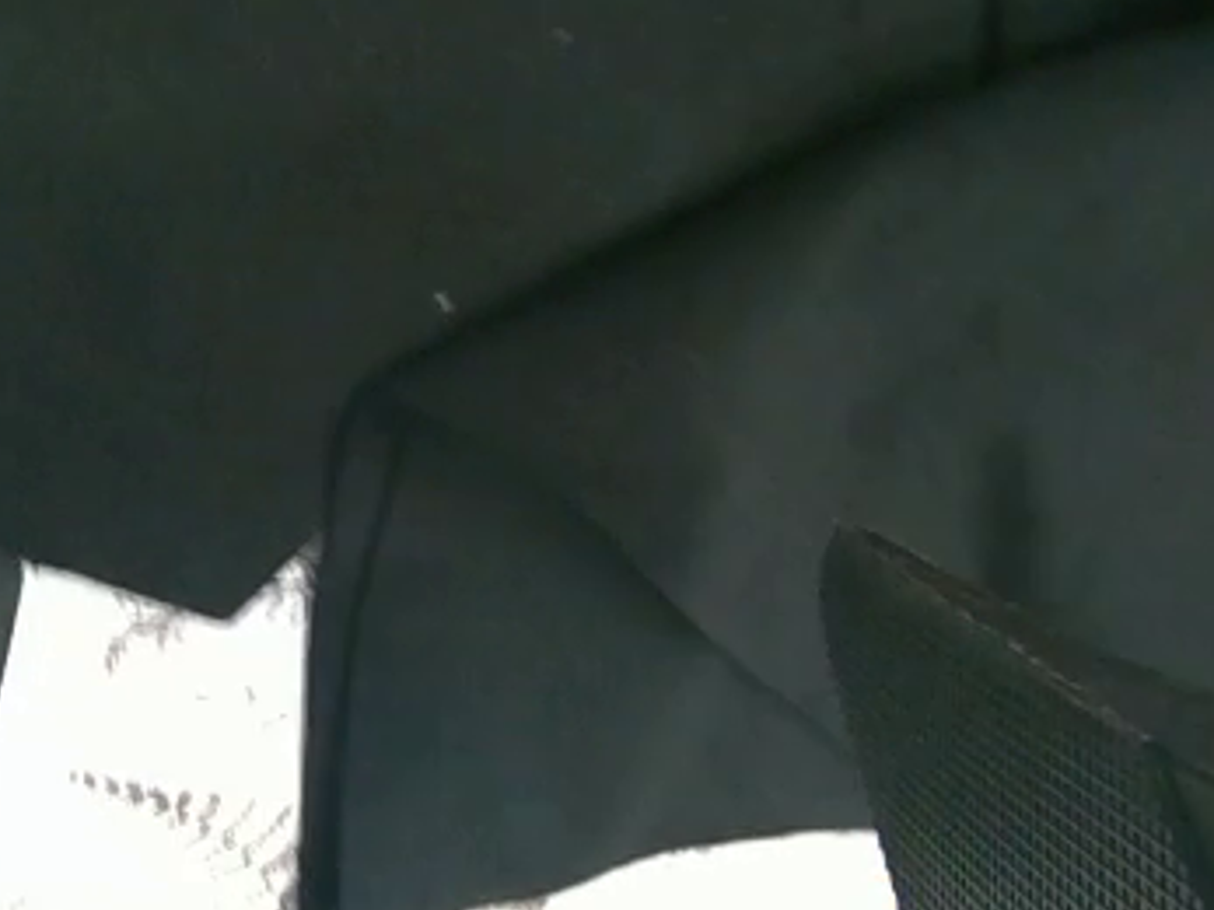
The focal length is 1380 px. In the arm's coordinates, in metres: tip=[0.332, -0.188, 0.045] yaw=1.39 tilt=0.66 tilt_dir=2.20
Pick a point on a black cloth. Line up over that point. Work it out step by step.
Black cloth: pixel (561, 71)
Spot straight below the gripper: (305, 454)
Error right in the image ≈ 0.033 m
Error up in the image ≈ 0.045 m
Image right, in the arm's axes = (cos(yaw), sin(yaw)) = (cos(1.39), sin(1.39)) = (0.180, 0.984)
Image up, in the arm's axes = (-sin(yaw), cos(yaw)) = (-0.984, 0.180)
Move = error right · image right + error up · image up = 0.033 · (0.180, 0.984) + 0.045 · (-0.984, 0.180) = (-0.038, 0.041) m
Goal = tip + move = (0.332, -0.188) + (-0.038, 0.041) = (0.294, -0.147) m
Distance to move = √((-0.038)² + 0.041²) = 0.056 m
Already lined up (within 0.02 m)? 0.056 ≥ 0.02, so no
